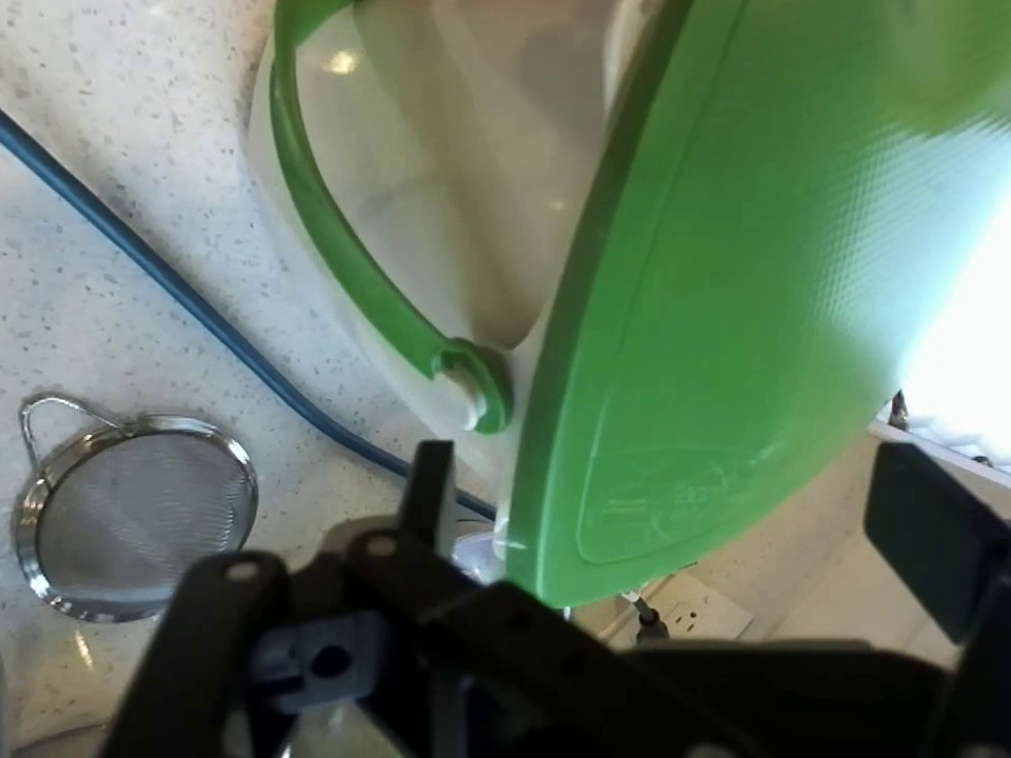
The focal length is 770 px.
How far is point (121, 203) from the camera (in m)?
0.30
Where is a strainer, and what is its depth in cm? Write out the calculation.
Position in the image: (140, 496)
Edges: (109, 622), (145, 416)
Span in pixels = sqrt((145 - 109)^2 + (622 - 416)^2) = 209 px
Physical span: about 9.1 cm
Distance from the camera = focal length * physical span / span in pixels = 770 * 9.1 / 209 = 33.5 cm
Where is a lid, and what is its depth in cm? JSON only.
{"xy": [832, 122], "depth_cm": 17.7}
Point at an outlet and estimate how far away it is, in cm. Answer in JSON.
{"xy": [701, 617], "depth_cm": 66.7}
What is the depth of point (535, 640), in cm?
8.8
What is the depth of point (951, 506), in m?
0.13
